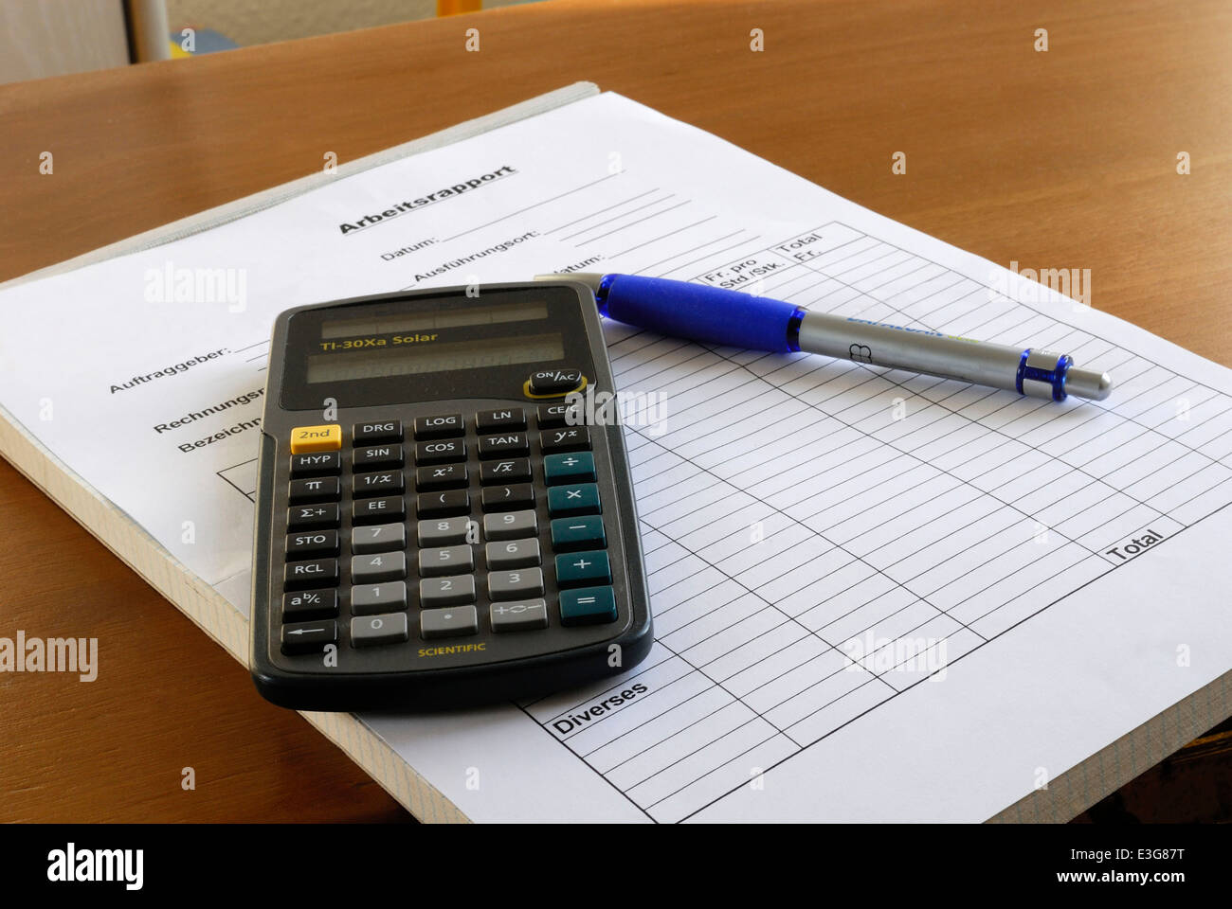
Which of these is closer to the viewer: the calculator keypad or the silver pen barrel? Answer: the calculator keypad
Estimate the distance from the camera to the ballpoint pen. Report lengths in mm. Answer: 500 mm
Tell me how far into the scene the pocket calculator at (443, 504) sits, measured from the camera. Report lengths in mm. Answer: 430 mm
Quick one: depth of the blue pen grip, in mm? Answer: 509 mm
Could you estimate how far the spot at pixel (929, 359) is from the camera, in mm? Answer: 491 mm
